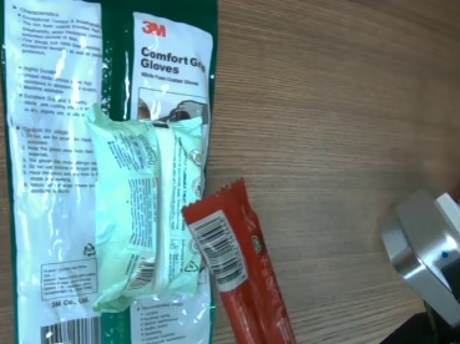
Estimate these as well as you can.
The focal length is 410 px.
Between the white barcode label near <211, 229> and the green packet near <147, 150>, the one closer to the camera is the white barcode label.
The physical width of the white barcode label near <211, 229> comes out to 1.5 centimetres.
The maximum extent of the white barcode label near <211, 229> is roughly 3.2 centimetres.
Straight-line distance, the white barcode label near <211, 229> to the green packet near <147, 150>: 8.5 centimetres.
